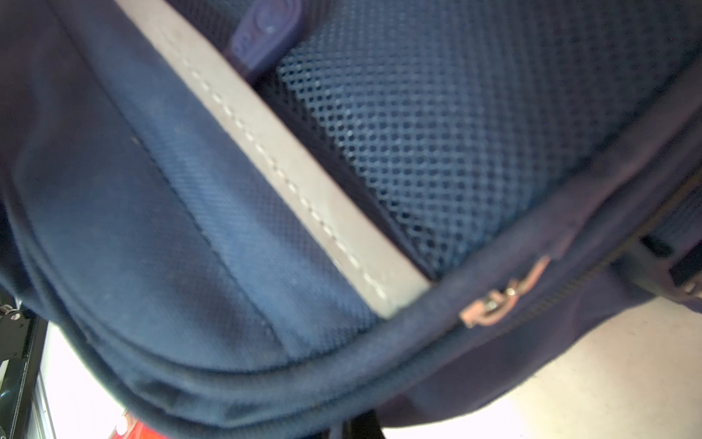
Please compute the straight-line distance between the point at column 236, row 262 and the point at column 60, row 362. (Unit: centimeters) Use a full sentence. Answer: The Euclidean distance from the point at column 236, row 262 to the point at column 60, row 362 measures 34.0cm.
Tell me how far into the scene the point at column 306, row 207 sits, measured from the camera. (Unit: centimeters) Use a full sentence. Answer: The range from the camera to the point at column 306, row 207 is 4.8cm.
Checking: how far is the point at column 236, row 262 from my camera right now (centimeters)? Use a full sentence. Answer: The z-distance from the camera to the point at column 236, row 262 is 5.2cm.
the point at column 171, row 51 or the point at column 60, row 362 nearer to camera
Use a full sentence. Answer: Comparing the point at column 171, row 51 with the point at column 60, row 362, the nearer to the camera is the point at column 171, row 51.
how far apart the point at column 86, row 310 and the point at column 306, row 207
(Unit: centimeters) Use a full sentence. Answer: The direct distance between the point at column 86, row 310 and the point at column 306, row 207 works out to 5.3cm.
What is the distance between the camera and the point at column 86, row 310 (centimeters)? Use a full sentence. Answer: From where the picture was taken, the point at column 86, row 310 is about 5.3cm away.
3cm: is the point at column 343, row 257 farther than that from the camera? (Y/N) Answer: Y
